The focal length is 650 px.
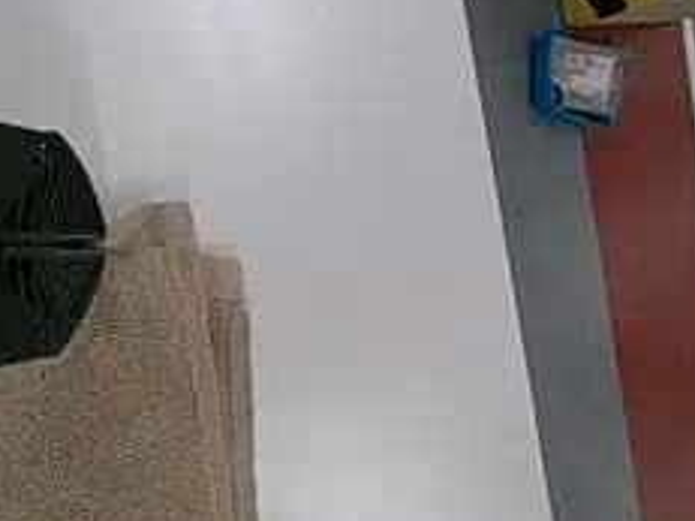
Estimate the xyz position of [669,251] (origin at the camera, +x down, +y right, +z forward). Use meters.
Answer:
(-0.033, 1.153, 2.379)

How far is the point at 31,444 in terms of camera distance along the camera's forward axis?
19.3 cm

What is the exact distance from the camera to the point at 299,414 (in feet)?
0.875

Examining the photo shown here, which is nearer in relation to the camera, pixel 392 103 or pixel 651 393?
pixel 392 103

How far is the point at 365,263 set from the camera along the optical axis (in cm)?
29.1

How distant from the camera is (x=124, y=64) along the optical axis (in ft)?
0.724

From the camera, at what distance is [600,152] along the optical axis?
6.807ft

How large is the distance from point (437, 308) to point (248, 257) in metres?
0.111

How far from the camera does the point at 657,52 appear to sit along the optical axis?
2370 mm

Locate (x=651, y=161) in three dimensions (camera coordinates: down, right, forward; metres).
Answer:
(-0.349, 1.061, 2.310)

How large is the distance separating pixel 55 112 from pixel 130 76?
0.099 feet

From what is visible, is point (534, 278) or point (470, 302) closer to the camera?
point (470, 302)

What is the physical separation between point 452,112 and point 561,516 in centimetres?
182.1

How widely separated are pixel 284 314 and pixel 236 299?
0.100ft

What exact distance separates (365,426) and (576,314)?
1.795 m

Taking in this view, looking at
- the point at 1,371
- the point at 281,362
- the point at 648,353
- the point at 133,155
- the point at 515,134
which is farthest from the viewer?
the point at 648,353

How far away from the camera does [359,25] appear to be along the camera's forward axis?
29.2 cm

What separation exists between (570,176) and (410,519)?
1801 mm

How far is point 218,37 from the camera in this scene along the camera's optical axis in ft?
0.803

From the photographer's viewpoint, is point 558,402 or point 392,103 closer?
point 392,103

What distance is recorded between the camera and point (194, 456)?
8.53 inches

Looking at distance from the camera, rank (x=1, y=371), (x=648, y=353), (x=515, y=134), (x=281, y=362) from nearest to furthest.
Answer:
(x=1, y=371), (x=281, y=362), (x=515, y=134), (x=648, y=353)

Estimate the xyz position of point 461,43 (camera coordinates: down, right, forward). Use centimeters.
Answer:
(-11.3, 5.9, 33.7)
